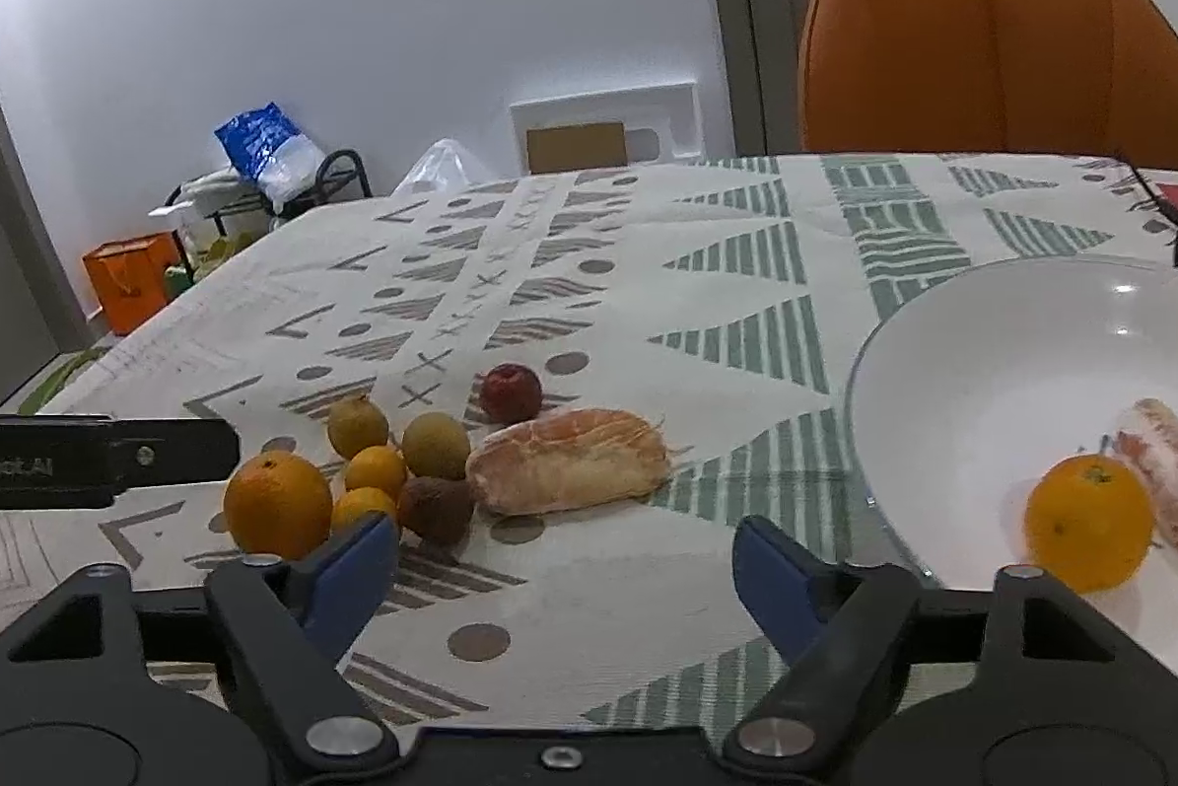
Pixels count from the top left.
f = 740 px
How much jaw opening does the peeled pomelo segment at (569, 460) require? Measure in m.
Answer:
0.036 m.
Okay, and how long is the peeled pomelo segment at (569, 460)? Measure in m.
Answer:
0.069 m.
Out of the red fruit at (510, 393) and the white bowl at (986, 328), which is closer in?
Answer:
The white bowl.
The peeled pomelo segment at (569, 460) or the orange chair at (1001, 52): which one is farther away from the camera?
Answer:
The orange chair.
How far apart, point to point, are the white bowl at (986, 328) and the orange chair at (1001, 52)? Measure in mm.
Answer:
583 mm.
